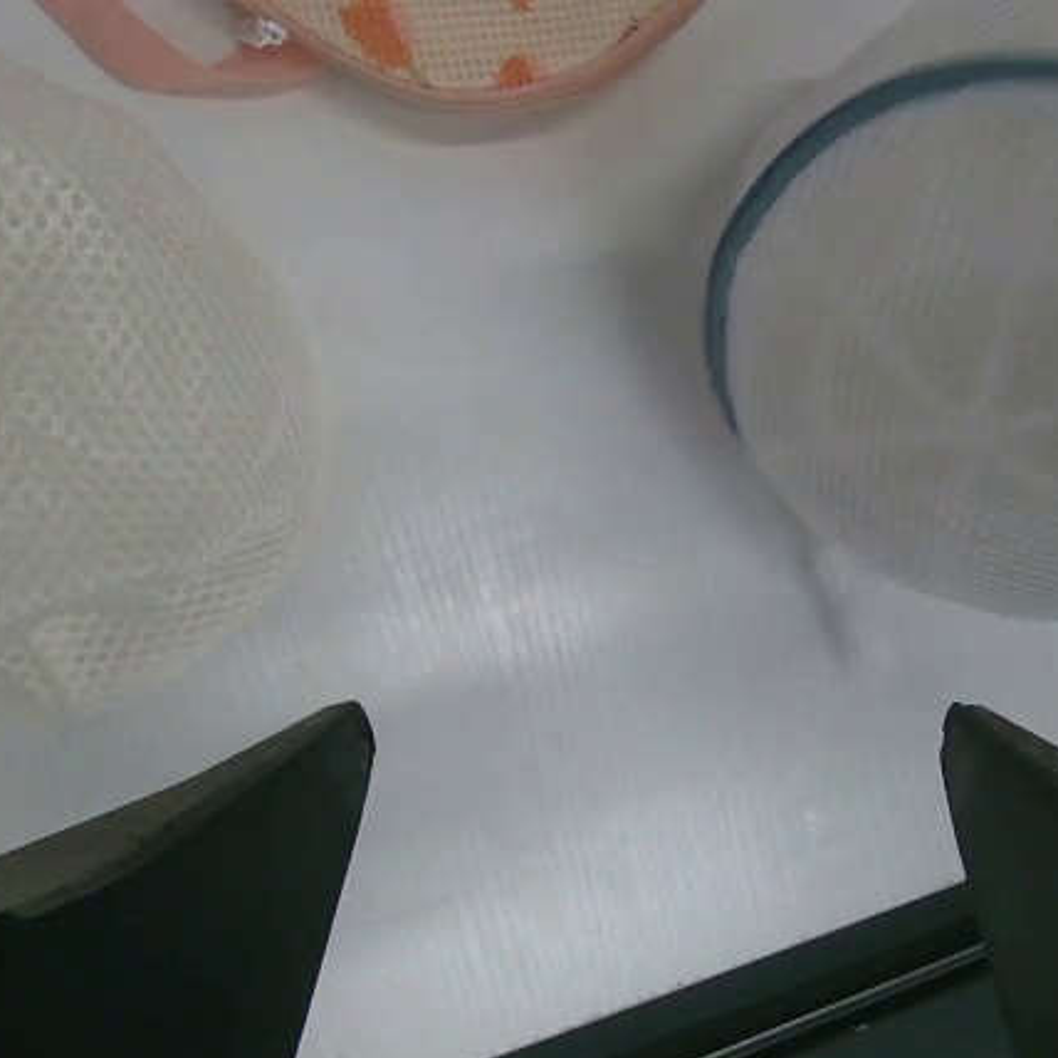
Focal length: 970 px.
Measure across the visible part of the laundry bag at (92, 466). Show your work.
Physical size ≈ 15.3 cm
Opposite edges: (92, 102), (92, 703)
Size in the image = 703 − 102 = 601 px
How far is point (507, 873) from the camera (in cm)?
31.8
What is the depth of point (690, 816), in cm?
34.0
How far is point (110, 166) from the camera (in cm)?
23.0
